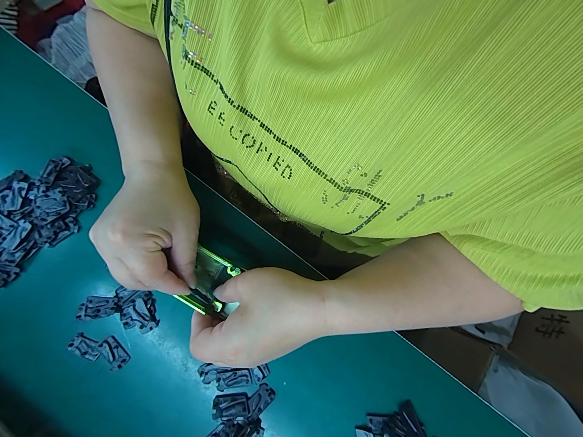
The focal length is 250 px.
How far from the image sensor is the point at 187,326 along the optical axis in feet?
0.877

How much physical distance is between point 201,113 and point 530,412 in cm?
82.3

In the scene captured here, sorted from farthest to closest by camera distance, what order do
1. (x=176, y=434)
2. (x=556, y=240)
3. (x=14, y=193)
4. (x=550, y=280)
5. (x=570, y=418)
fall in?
(x=570, y=418), (x=14, y=193), (x=176, y=434), (x=550, y=280), (x=556, y=240)

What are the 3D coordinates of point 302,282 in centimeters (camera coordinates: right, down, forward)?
(0.9, 5.3, 20.5)

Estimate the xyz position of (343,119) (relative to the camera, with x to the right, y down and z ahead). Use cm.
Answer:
(3.4, -6.5, 16.3)

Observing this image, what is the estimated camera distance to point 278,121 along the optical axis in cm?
18.0

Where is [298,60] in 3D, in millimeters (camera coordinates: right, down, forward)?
(4, -99, 156)

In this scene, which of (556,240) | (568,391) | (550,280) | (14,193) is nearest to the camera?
(556,240)

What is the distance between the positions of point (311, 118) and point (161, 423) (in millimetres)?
316

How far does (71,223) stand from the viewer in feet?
0.926

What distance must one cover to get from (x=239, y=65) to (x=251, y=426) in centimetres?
31.3

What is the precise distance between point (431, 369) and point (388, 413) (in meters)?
0.065

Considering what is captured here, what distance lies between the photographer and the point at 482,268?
0.669ft

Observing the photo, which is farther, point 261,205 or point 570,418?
point 570,418

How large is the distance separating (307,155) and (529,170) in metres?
0.127

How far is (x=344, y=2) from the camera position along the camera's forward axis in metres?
0.136

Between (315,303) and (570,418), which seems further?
(570,418)

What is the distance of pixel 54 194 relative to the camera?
28.2 cm

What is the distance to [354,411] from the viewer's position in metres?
0.250

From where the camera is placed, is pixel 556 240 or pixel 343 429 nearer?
pixel 556 240

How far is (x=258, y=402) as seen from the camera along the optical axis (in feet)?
0.810

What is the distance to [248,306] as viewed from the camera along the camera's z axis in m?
0.196

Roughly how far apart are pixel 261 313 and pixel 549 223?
19.2cm
